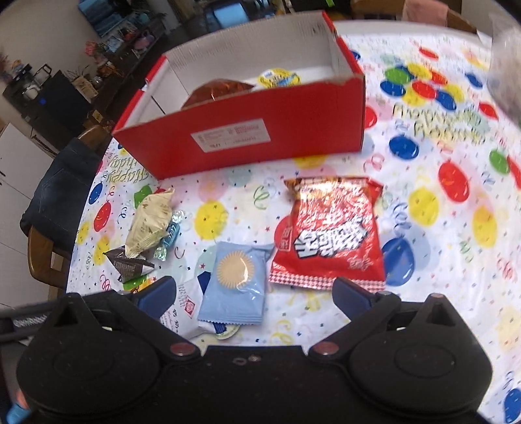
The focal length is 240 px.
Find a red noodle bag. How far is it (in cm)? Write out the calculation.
Position in the image: (328, 240)
Endpoints: (326, 289), (333, 176)
Span in pixels = √((333 − 326)² + (289 − 176)²) = 113 px
Real span ≈ 10.1 cm
Depth = focal length × real span ÷ span in pixels = 240 × 10.1 ÷ 113 = 21.5 cm
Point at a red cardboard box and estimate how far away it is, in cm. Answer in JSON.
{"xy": [317, 116], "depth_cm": 21.0}
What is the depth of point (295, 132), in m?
0.234
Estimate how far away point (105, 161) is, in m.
0.422
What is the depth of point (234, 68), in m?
0.361
